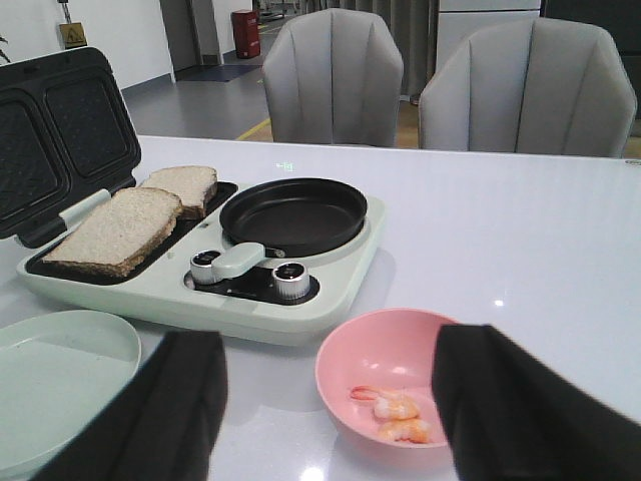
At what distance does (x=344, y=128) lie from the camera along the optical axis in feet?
6.04

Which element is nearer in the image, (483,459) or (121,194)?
(483,459)

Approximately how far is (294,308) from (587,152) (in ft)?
3.26

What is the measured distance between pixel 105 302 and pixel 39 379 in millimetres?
85

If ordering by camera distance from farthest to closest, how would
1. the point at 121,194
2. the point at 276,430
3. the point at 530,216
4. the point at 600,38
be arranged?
the point at 600,38 → the point at 530,216 → the point at 121,194 → the point at 276,430

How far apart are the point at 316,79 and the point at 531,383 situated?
1.79m

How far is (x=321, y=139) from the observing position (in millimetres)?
1857

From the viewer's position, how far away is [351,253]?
0.49 m

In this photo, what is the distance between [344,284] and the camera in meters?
0.45

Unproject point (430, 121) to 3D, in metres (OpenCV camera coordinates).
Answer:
(0.282, -0.269, 1.241)

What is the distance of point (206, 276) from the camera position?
17.78 inches

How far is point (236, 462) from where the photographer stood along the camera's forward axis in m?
0.36

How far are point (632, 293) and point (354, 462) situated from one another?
348 mm

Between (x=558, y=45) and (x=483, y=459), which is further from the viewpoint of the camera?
(x=558, y=45)

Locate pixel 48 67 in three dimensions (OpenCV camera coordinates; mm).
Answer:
(-308, -184, 569)

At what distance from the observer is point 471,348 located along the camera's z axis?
95 mm

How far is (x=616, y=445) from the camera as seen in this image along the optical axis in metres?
0.06

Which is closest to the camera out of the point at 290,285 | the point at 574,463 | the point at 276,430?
the point at 574,463

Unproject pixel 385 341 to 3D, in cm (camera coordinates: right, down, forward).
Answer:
(5.5, 9.2, 40.5)

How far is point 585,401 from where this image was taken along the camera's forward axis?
74 millimetres

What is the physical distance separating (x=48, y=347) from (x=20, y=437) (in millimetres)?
106

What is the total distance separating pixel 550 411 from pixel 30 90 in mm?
620

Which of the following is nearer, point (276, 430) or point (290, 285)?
point (276, 430)
